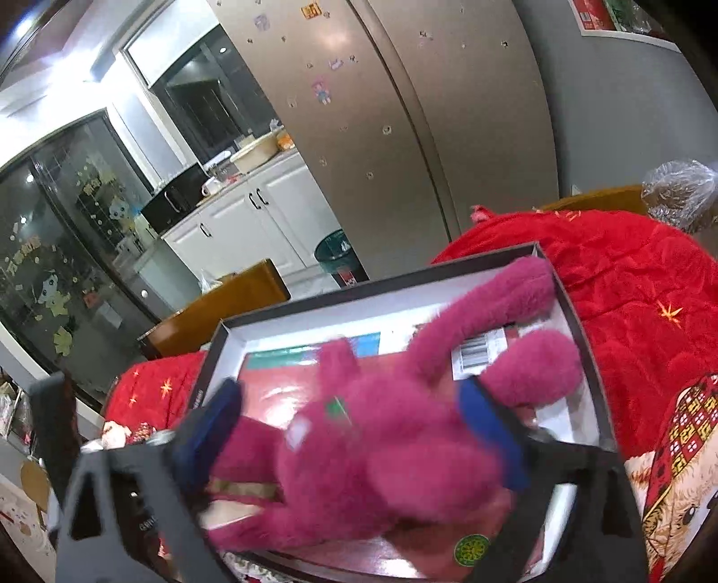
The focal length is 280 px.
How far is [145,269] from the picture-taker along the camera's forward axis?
1600 millimetres

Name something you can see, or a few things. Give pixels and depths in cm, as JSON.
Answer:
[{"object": "open box", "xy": [575, 324], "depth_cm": 11.7}, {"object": "pink plush toy", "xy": [359, 448], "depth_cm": 10.5}]

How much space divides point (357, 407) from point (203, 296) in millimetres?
441

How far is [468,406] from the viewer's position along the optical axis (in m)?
0.096

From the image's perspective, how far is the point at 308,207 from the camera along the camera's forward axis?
55.47 inches

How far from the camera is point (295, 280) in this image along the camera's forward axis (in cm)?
177.6

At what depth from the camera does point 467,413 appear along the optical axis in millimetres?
97

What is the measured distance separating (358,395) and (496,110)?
909 millimetres

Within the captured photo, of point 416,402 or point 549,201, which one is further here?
point 549,201

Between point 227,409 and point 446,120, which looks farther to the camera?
point 446,120

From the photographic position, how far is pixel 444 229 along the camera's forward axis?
3.205 ft

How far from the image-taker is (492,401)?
0.085 m

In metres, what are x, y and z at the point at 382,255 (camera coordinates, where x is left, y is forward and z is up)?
(-0.124, 1.111, 0.181)

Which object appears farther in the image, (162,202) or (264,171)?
(162,202)

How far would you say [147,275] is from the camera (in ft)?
5.278

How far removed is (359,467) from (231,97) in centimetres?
200.8

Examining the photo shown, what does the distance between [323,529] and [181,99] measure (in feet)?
7.544

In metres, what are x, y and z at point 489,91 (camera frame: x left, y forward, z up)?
(-0.415, 0.572, 0.627)
